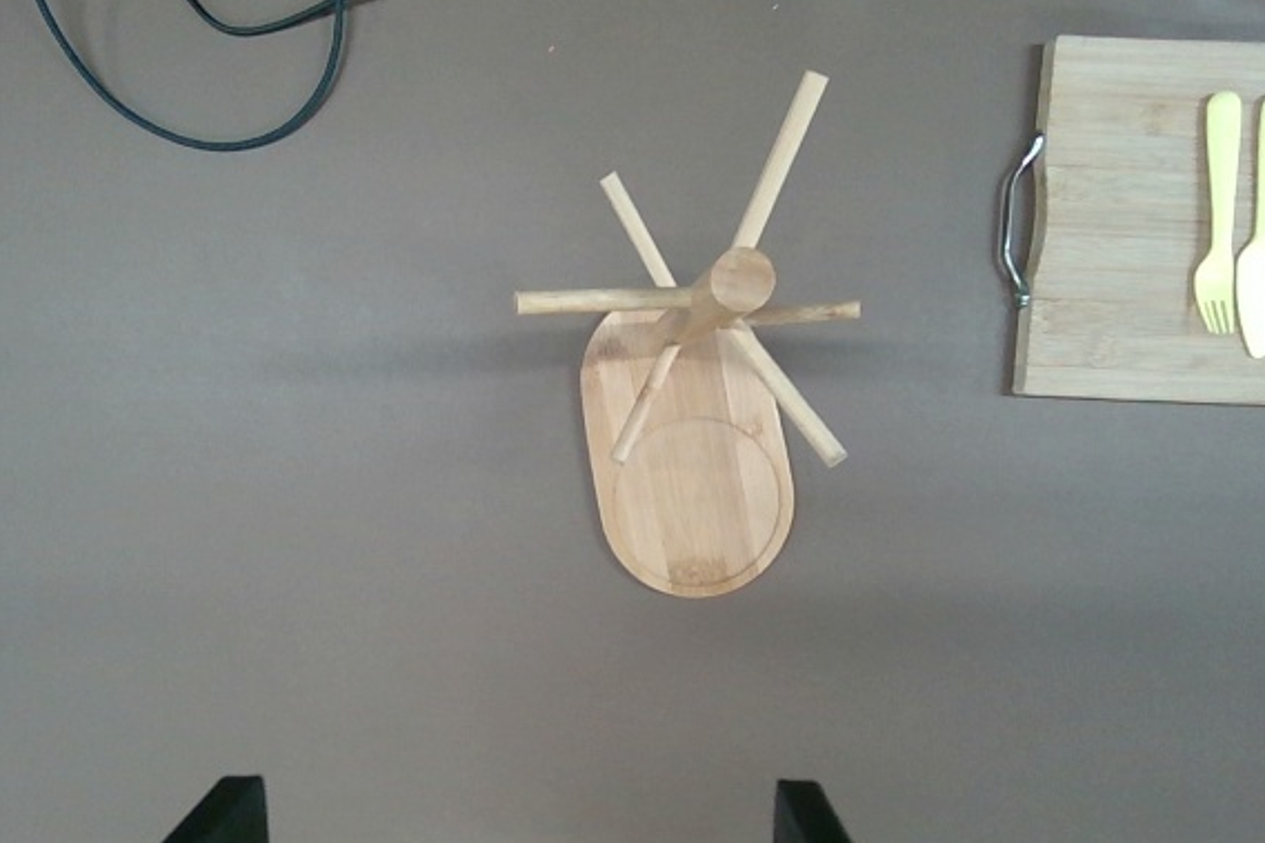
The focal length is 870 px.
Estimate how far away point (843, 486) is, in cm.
62.0
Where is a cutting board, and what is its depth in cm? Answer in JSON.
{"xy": [1112, 328], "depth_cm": 59.2}
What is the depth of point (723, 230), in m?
0.60
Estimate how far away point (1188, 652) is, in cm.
63.4
